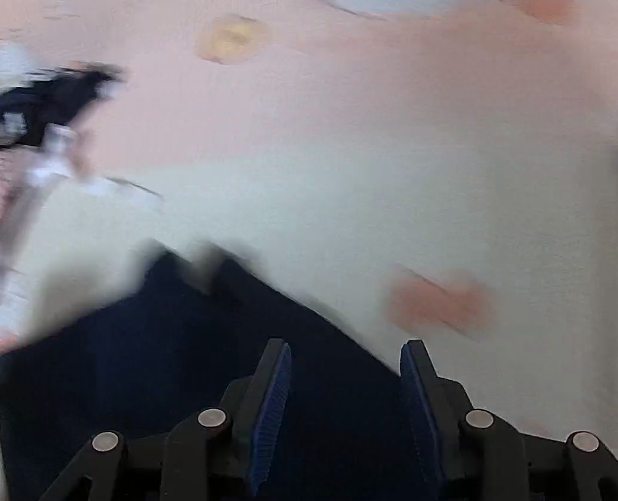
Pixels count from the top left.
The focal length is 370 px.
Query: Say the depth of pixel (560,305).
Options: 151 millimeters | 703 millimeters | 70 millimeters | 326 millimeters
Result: 151 millimeters
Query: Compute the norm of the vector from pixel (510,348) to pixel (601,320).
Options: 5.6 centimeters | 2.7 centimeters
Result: 5.6 centimeters
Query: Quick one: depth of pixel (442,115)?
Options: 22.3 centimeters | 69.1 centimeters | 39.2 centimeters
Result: 22.3 centimeters
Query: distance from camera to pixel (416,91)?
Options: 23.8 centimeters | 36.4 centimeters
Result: 23.8 centimeters
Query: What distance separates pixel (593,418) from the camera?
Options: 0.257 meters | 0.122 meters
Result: 0.122 meters
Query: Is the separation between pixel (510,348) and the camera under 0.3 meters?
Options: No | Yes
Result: Yes
